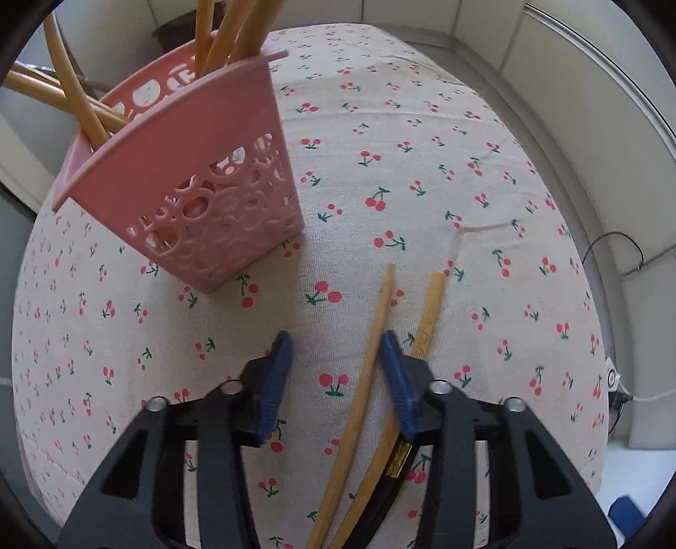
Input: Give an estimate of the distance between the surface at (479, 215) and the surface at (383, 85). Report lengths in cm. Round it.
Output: Approximately 15 centimeters
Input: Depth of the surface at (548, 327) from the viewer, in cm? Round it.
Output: Approximately 12 centimeters
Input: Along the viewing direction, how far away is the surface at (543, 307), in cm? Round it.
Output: Approximately 13 centimeters
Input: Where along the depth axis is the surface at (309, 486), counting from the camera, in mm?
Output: Approximately 99 millimeters
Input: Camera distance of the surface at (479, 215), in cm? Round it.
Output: Approximately 15 centimeters
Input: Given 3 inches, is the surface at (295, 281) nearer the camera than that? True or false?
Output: False
